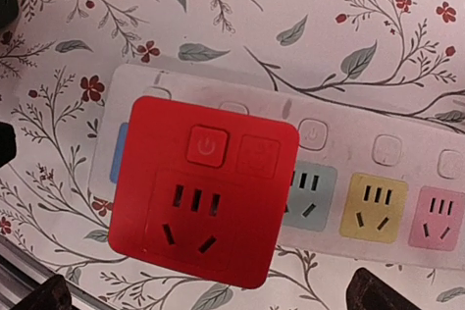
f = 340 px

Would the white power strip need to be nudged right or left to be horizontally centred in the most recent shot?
left

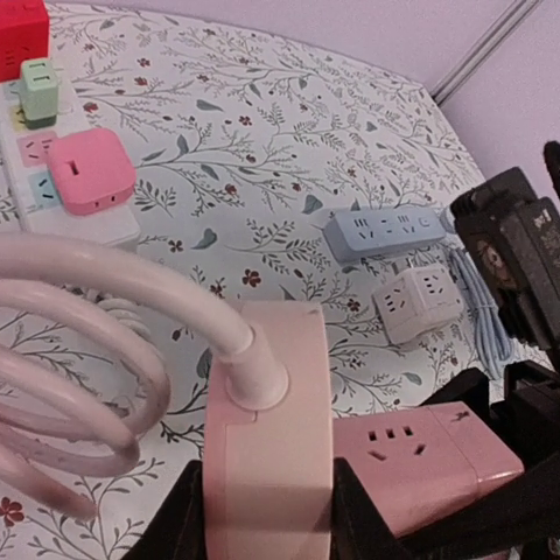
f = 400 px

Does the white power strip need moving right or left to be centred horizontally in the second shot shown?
right

